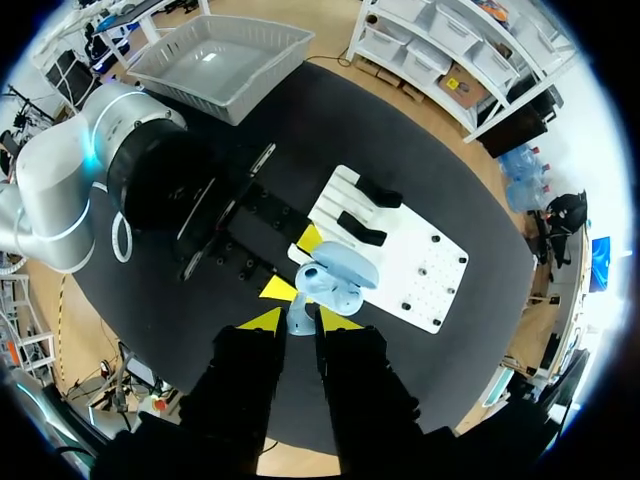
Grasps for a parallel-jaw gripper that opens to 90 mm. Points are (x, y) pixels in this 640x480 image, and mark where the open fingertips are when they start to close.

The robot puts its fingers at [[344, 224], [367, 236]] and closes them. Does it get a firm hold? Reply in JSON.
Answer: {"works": false, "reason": "too_narrow"}

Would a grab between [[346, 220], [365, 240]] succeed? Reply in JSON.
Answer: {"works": false, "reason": "too_narrow"}

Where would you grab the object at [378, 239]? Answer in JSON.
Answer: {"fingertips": [[349, 244], [363, 217]]}

